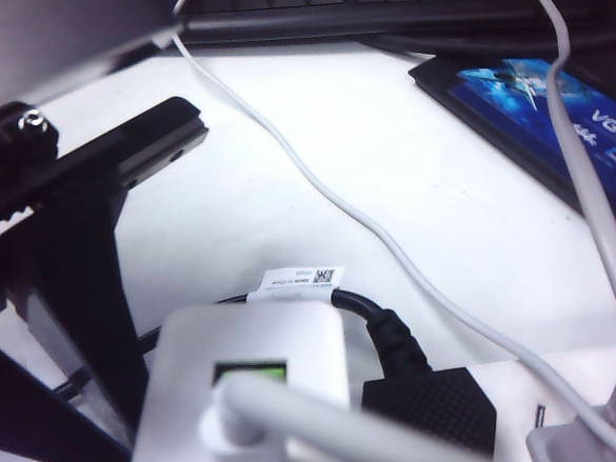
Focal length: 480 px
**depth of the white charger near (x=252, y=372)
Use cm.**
Roughly 8.4 cm.

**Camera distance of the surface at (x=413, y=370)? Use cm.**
Roughly 14.1 cm.

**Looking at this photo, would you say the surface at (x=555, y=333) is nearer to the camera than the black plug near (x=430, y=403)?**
No.

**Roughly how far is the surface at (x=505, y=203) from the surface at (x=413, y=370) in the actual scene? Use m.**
Roughly 0.133 m.

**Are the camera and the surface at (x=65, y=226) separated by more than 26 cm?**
No.

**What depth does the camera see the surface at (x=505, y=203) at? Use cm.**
Roughly 24.1 cm.

